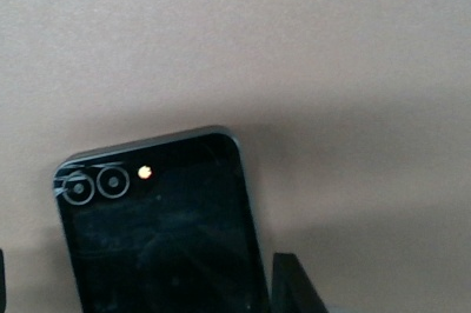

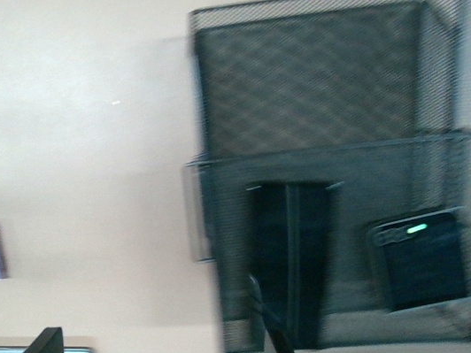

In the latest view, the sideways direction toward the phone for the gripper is right.
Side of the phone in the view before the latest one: left.
